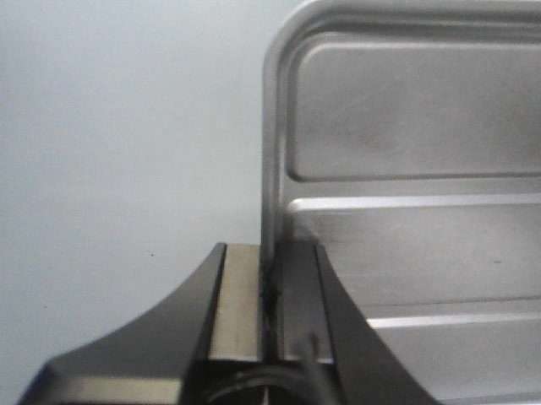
Would you say the spot at x=366, y=351 or the spot at x=536, y=45 is farther from the camera?
a: the spot at x=366, y=351
b: the spot at x=536, y=45
b
What's the distance from my viewpoint to the spot at x=398, y=58?
a: 10.3 centimetres
b: 18.7 centimetres
a
Work out which of the spot at x=332, y=357 and the spot at x=466, y=257 is closer to the camera.
a: the spot at x=332, y=357
b: the spot at x=466, y=257
a
how far away is the spot at x=180, y=326 from the camera in this shot
a: 3.7 centimetres
b: 7.4 centimetres
b
The spot at x=521, y=85 — depth?
a: 4.9 centimetres
b: 11.2 centimetres
c: 17.0 centimetres
d: 7.4 centimetres
b
